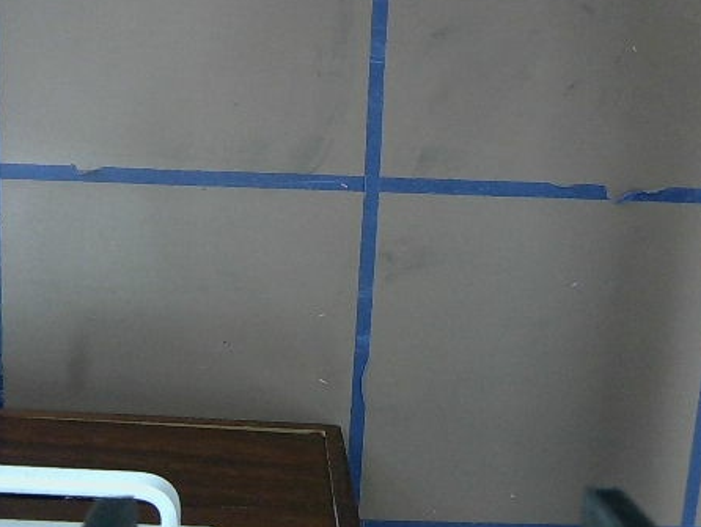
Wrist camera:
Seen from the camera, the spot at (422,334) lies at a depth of 0.502 m.
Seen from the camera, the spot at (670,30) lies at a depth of 0.476 m.
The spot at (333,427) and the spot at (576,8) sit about 0.315 m from each other.
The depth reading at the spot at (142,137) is 0.458 m.
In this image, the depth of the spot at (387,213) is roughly 0.483 m.
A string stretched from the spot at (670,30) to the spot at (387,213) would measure 0.213 m.
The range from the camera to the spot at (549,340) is 0.511 m.
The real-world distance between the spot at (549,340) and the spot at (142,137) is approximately 0.305 m.
